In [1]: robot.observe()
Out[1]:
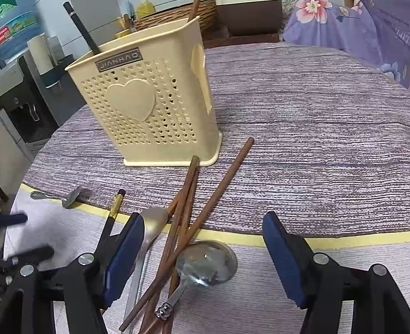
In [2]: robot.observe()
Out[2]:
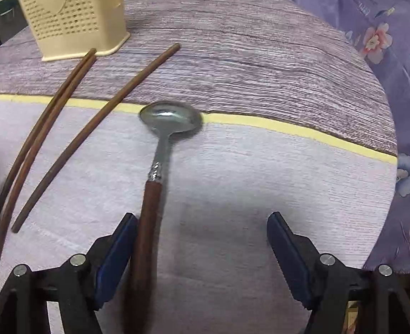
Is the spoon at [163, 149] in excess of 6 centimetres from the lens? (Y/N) Y
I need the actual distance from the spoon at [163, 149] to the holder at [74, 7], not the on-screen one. about 20.4 centimetres
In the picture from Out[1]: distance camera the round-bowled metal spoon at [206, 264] about 16.2 centimetres
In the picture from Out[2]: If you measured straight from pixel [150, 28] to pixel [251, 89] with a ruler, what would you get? about 18.9 centimetres
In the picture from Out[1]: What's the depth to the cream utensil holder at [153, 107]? about 20.5 centimetres
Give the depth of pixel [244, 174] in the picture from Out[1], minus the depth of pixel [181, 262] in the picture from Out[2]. 12.4 centimetres
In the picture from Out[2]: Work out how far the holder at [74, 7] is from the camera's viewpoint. about 16.2 centimetres
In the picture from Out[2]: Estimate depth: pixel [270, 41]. about 24.7 centimetres
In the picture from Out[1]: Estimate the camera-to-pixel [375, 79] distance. about 30.0 centimetres
